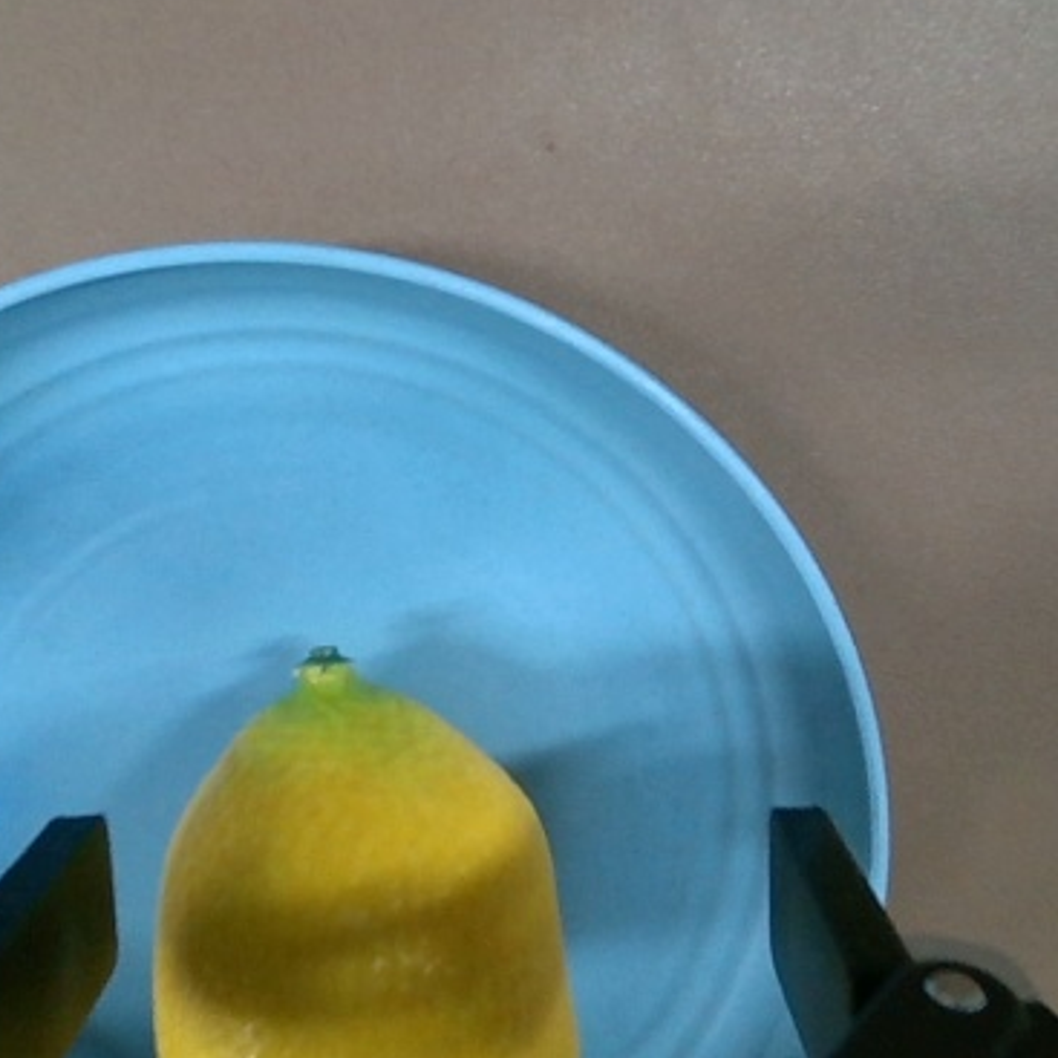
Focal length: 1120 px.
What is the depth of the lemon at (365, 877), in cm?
15.8
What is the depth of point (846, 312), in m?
0.194
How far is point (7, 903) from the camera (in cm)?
12.4
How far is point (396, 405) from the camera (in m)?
0.182
